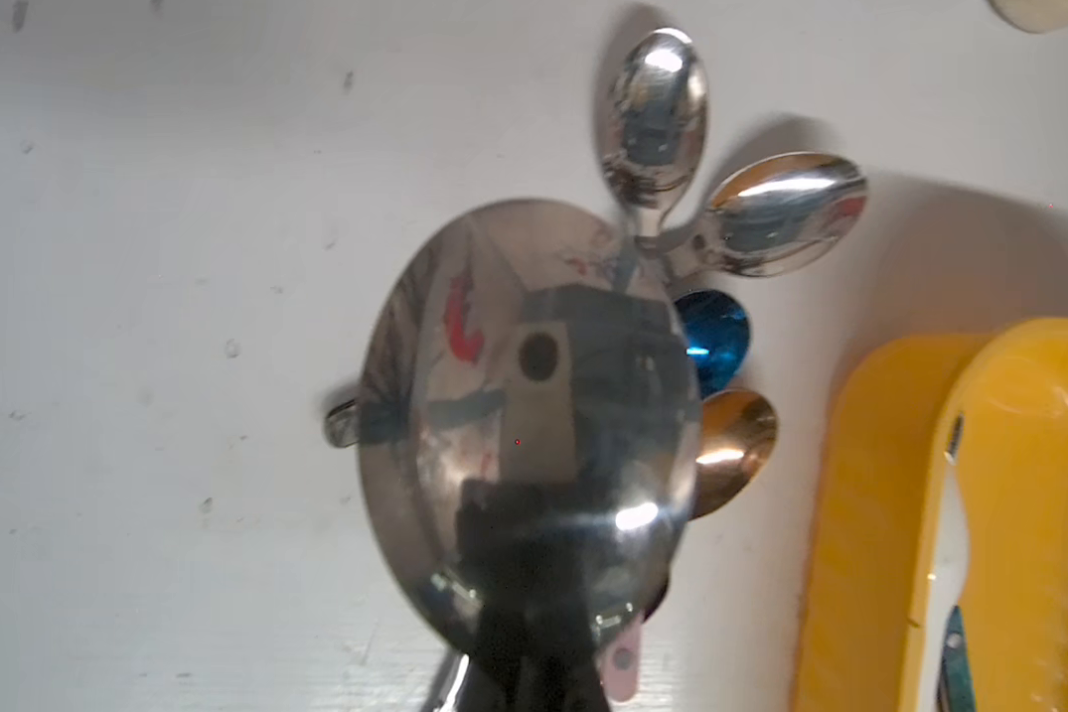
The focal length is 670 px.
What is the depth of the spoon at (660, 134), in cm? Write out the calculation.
Physical span ~ 3.8 cm
Opposite edges: (600, 129), (705, 139)
Span in the image = sqrt((705 - 600)**2 + (139 - 129)**2) = 105 px
Depth = focal length * physical span / span in the image = 670 * 3.8 / 105 = 24.2 cm
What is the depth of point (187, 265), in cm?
21.6
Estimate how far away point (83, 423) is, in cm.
20.9
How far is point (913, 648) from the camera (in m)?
0.21
